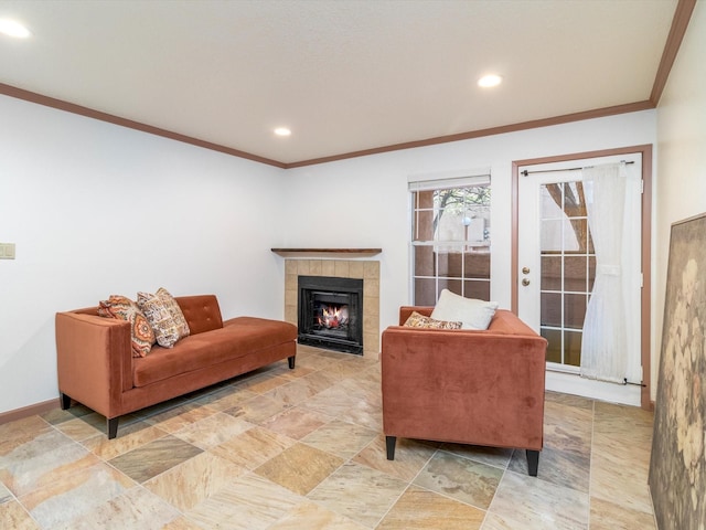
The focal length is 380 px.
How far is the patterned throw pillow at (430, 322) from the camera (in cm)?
257.4
